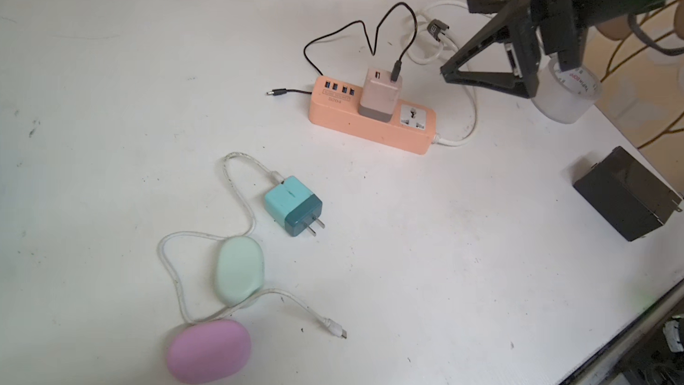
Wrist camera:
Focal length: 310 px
**To drag the teal charger away from the orange power strip, should I pull it leftward in the picture?
1: yes 2: no**
1

**To bring the orange power strip into the middle of the view after focusing on the teal charger, should I tell the operator to pan left or right?
1: right 2: left**
1

